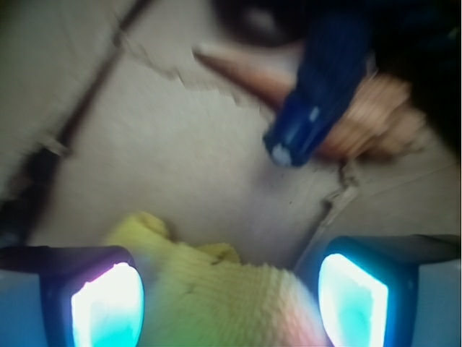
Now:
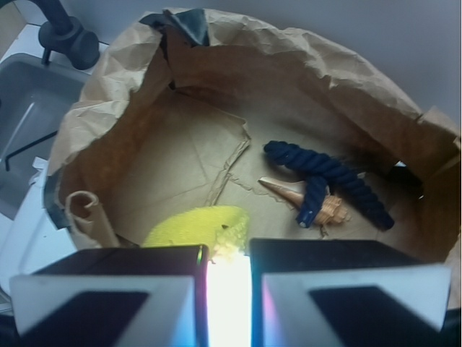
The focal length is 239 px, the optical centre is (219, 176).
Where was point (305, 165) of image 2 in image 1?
out of view
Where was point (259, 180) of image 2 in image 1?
[195, 51]
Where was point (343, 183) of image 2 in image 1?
[416, 37]
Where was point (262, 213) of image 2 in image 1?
[200, 132]
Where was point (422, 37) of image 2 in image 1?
out of view
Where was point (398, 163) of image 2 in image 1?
out of view
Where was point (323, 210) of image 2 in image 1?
[356, 116]
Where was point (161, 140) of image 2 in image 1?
out of view
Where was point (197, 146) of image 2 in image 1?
out of view
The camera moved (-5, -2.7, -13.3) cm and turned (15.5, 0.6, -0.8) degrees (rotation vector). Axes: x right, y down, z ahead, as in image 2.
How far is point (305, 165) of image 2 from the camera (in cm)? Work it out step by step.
In image 1: out of view, so can't triangulate
Estimated depth ≈ 20.2 cm
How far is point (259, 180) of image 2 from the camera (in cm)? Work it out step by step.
In image 1: (195, 51)
Lens distortion: small
With the camera's turn undone = (195, 51) rotated by (-15.5, -0.6, 0.8) degrees = (196, 124)
Disparity in x = 196 − 259 = -63 px
Pixels from centre = 196 − 219 = -23 px
Depth = (focal length × move right − pixels from centre × move ahead) ÷ disparity = (239 × (-5) − (-23) × (-13.3)) ÷ (-63) = (-1195 − 305.9) ÷ (-63) = -1500.9 ÷ (-63) = 23.8 cm
